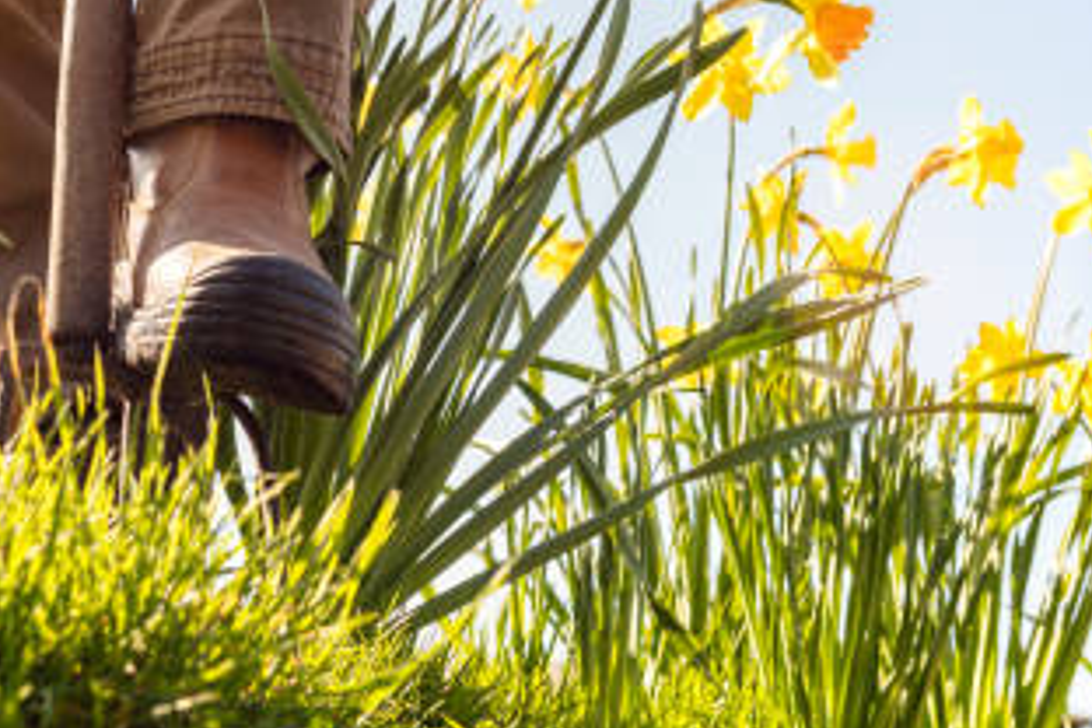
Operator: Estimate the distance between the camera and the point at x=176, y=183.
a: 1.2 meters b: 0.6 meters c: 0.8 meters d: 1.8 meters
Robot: a
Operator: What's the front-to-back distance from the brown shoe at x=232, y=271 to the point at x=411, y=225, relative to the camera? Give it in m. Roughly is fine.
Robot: 0.3 meters.
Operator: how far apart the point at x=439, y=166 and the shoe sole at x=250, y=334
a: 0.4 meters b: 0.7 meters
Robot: a
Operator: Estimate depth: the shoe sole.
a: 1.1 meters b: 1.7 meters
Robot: a
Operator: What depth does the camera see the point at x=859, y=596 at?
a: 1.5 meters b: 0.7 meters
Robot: a
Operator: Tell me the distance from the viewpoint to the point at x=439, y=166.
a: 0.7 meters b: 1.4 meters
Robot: b
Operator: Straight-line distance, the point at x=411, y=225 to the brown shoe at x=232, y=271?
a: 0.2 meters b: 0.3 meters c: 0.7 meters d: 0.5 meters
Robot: b
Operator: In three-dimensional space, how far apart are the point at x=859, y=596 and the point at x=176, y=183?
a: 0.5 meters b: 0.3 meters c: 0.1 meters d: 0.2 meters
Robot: a
